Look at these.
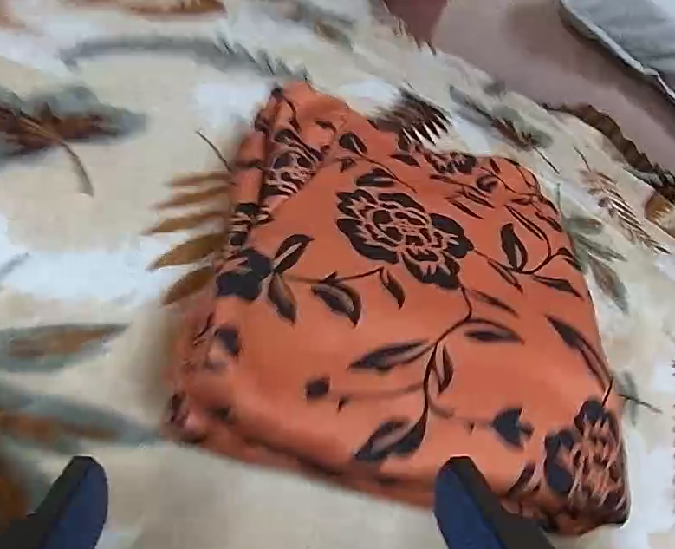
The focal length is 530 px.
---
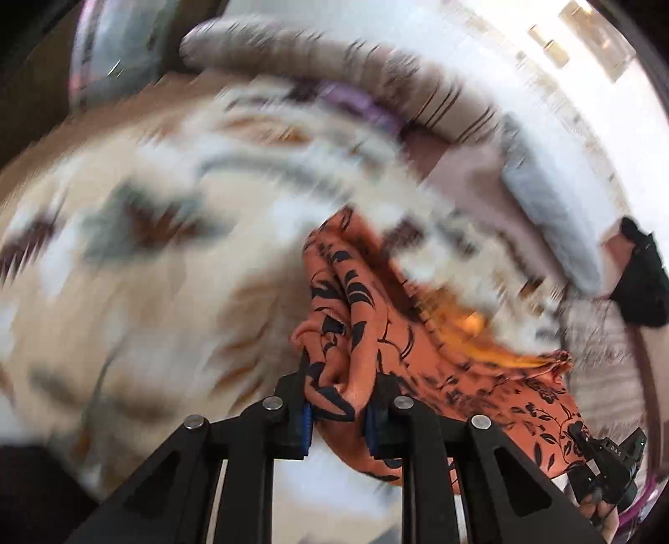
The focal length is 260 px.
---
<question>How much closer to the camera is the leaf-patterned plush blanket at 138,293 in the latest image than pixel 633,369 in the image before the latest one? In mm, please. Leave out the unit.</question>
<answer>239</answer>
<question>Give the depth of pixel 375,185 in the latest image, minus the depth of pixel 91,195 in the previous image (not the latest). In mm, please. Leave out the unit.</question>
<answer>161</answer>
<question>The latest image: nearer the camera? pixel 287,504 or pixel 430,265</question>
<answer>pixel 287,504</answer>
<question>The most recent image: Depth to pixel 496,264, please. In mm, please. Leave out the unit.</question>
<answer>543</answer>
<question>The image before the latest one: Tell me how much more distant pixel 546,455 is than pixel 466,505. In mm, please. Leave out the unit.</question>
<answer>119</answer>
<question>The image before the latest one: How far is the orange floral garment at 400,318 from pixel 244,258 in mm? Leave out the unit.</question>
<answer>71</answer>
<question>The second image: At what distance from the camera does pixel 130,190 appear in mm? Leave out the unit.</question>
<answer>194</answer>
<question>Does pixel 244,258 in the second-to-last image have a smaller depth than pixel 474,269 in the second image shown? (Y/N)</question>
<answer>Y.</answer>
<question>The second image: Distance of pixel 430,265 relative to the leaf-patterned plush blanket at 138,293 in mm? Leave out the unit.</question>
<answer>381</answer>
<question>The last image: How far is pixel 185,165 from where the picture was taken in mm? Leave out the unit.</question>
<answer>249</answer>
